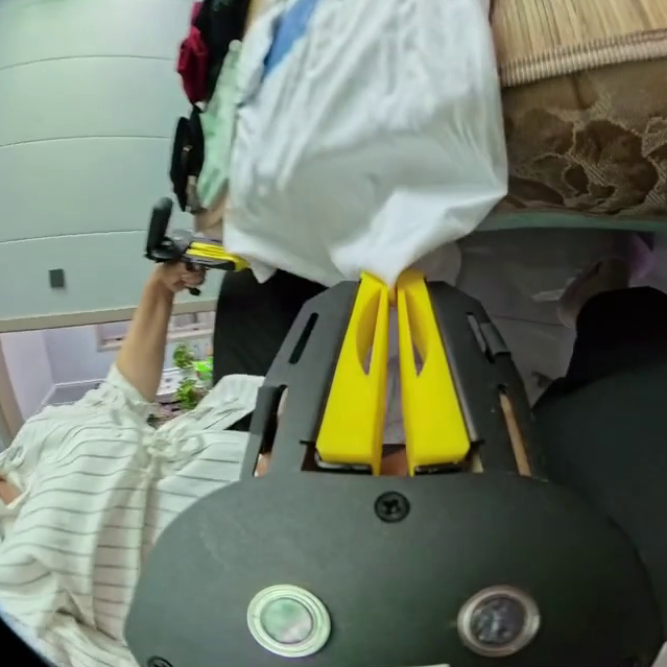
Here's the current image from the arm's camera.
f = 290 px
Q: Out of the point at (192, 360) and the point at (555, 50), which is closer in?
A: The point at (555, 50).
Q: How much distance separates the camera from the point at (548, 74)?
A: 9.6 cm.
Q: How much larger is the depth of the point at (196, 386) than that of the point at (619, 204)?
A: 351.7 cm.
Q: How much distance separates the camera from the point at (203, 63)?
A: 75.4 cm.
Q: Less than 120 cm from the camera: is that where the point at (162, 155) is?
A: No.
